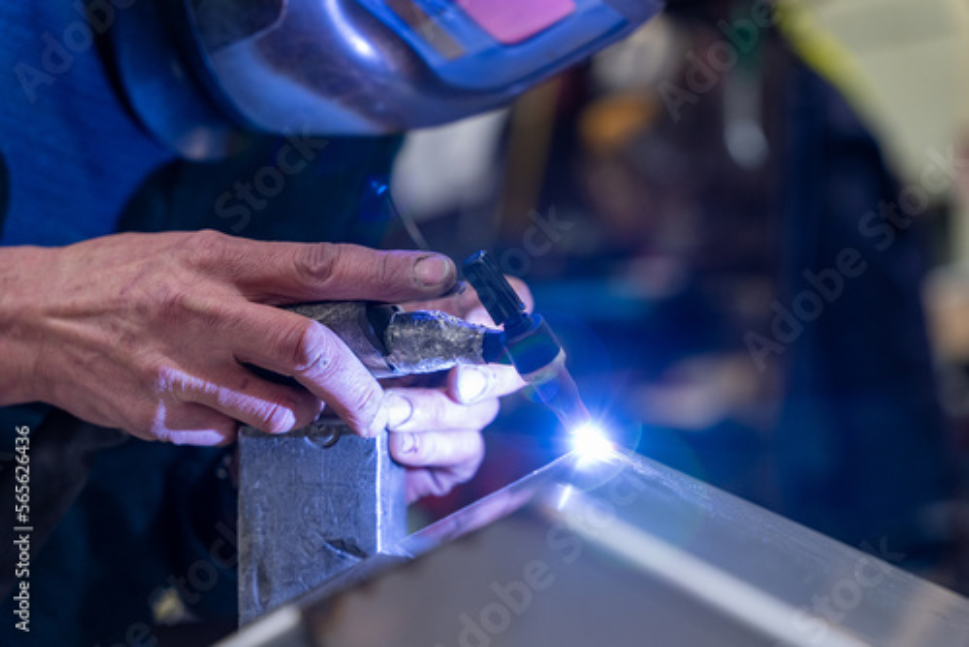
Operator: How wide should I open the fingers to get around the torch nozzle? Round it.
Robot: 2 centimetres
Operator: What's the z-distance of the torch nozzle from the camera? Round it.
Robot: 39 centimetres
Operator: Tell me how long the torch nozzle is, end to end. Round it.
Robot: 8 centimetres
